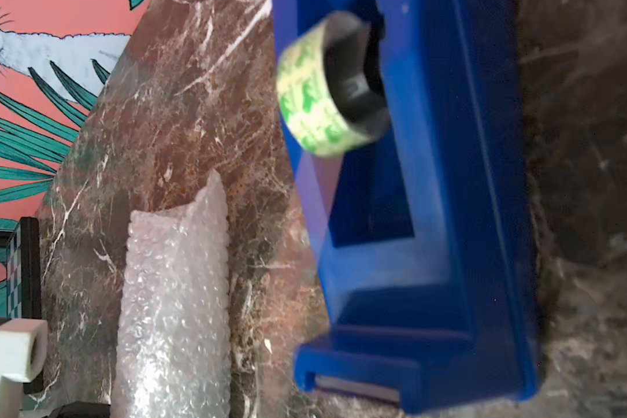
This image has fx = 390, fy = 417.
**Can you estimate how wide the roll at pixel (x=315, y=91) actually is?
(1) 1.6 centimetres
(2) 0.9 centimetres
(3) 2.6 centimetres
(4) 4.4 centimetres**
(3)

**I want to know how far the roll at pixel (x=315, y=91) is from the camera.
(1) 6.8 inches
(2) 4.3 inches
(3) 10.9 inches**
(2)

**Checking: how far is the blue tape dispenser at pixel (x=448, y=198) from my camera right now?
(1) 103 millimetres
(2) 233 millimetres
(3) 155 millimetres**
(1)

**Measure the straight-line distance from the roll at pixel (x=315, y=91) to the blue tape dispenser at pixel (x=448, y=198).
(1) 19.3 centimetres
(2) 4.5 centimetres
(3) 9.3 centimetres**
(2)

